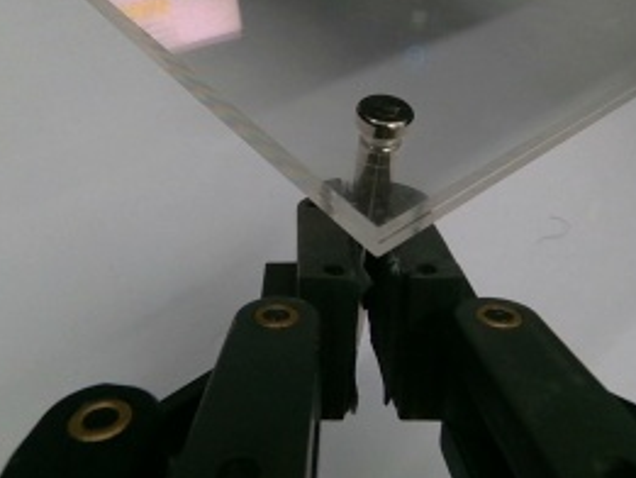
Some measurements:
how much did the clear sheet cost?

can't tell its price from the photo.

What's the depth of point (x=408, y=401) in this frame (centimetres)? No need to be exact.

8 cm.

Check whether the distance from the camera to the pin located at (x=386, y=128) exceeds 20 cm. Yes or no?

No.

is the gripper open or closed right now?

nearly closed, just a narrow gap

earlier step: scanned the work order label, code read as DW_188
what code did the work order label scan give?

DW_188

Between point (x=52, y=206) and point (x=45, y=476), which is nearer the lens?

Point (x=45, y=476).

Determine the distance from point (x=549, y=352) to the pin located at (x=386, y=128). In centimetres, please. No need to be exact.

5 cm.

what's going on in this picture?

a black robot gripper is at the corner of a clear plastic sheet, with a shiny metal pin by its fingertips and a plain pale surface behind.

